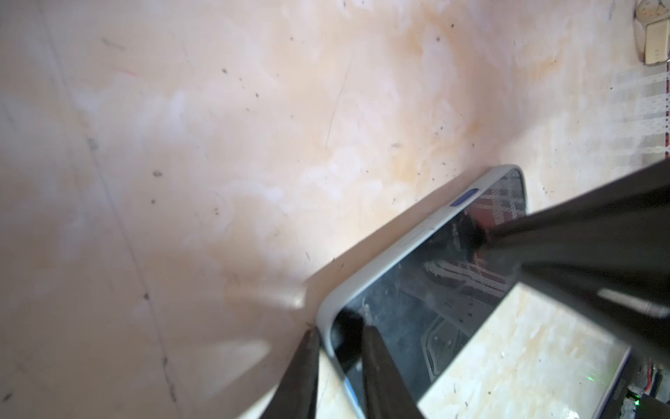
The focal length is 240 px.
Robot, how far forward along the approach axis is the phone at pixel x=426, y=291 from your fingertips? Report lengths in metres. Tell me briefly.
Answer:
About 0.020 metres along the axis.
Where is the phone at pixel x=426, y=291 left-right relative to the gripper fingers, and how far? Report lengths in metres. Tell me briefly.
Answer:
0.042 metres right, roughly.
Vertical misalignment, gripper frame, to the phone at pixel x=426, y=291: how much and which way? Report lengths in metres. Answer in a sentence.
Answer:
Jog 0.005 metres up.
